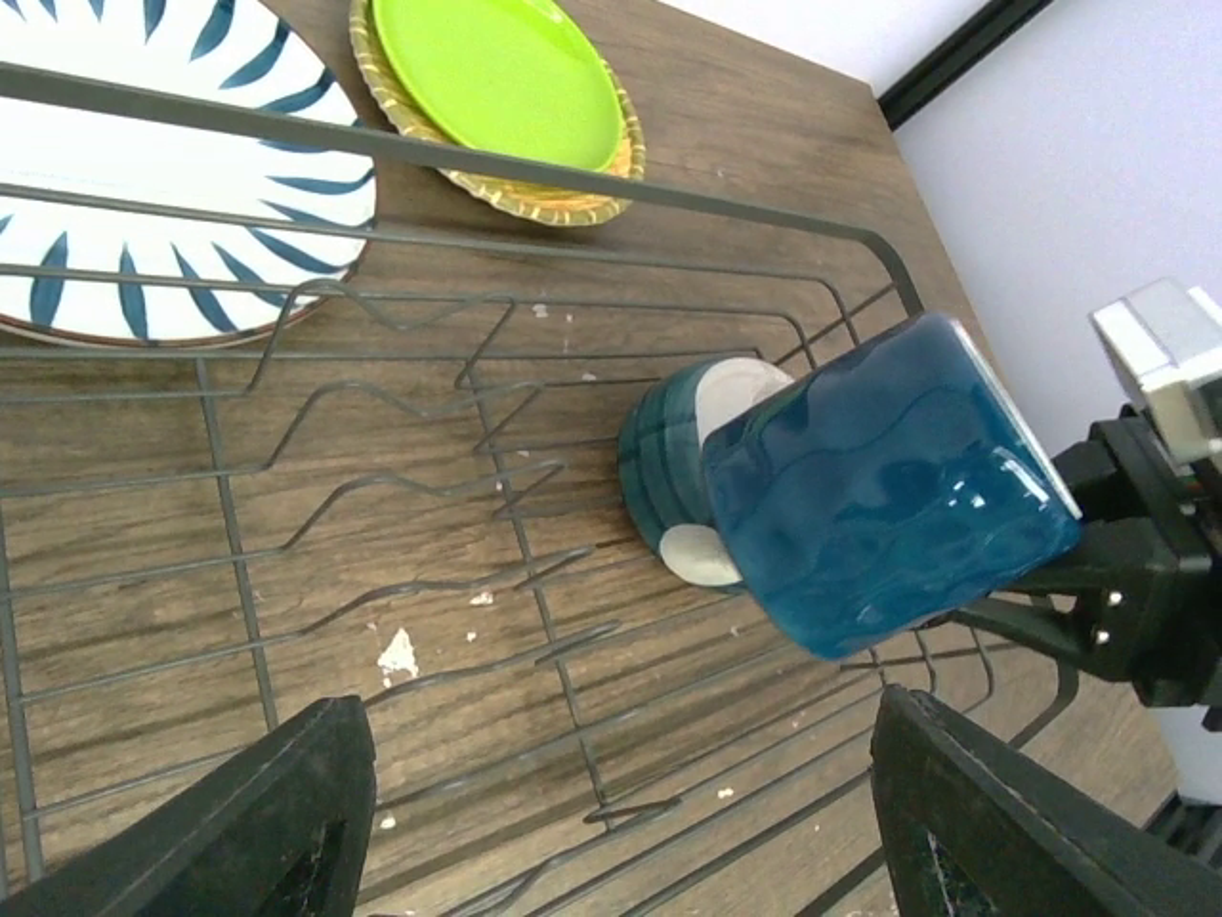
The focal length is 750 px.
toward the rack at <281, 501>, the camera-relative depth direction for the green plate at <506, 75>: closer
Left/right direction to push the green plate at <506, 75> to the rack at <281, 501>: left.
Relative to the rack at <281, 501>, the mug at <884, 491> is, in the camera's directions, 200 mm right, 6 mm up and 79 mm back.
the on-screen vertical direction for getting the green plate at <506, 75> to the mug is down
